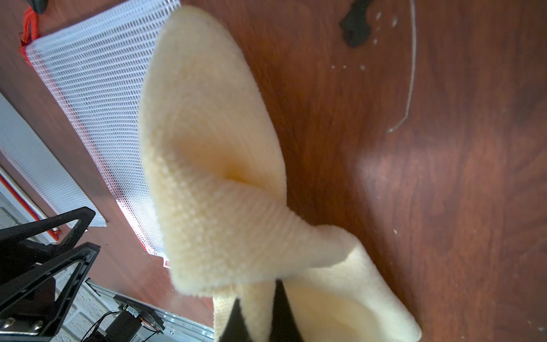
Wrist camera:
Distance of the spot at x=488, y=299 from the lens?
approx. 10.6 cm

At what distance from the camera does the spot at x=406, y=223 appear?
approx. 10.4 cm

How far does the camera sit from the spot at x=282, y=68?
approx. 9.2 cm

